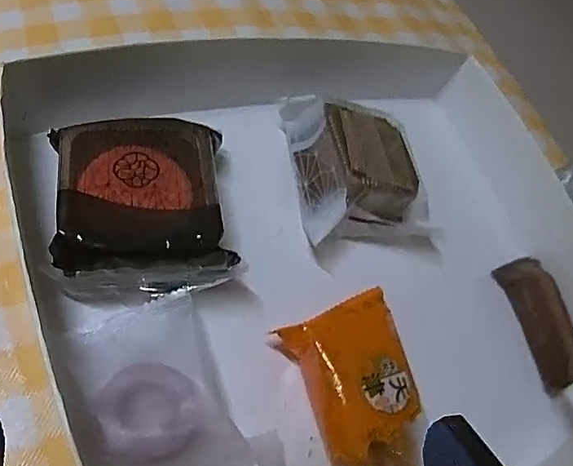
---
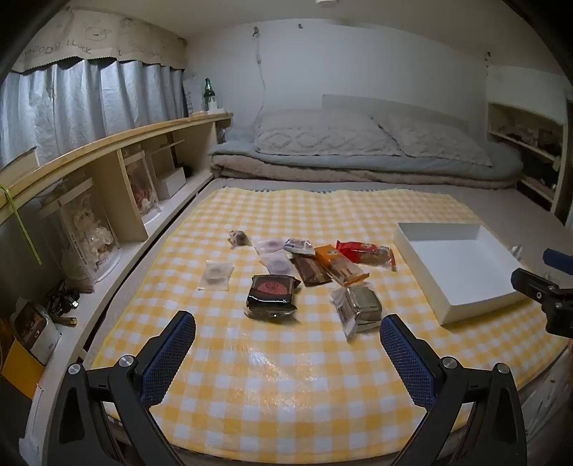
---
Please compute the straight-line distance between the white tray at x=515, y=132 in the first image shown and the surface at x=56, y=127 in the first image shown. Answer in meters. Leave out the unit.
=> 0.288
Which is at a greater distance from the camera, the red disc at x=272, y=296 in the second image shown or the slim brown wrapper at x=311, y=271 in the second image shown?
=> slim brown wrapper
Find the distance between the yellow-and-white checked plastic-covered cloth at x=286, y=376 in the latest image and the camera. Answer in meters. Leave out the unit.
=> 0.262
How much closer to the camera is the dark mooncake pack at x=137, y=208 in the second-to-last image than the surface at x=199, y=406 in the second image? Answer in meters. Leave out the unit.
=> 0.030
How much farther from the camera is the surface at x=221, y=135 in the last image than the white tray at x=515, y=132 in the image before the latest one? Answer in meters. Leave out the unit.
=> 0.839
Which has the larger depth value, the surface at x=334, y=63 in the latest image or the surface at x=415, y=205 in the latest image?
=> surface at x=334, y=63 in the latest image
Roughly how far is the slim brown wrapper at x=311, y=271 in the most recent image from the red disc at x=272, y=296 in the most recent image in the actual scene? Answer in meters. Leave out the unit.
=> 0.109
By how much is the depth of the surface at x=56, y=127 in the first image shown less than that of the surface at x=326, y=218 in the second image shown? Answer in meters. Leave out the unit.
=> 0.406
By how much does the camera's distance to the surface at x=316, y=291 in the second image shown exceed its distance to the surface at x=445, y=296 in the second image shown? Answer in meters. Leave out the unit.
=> 0.109
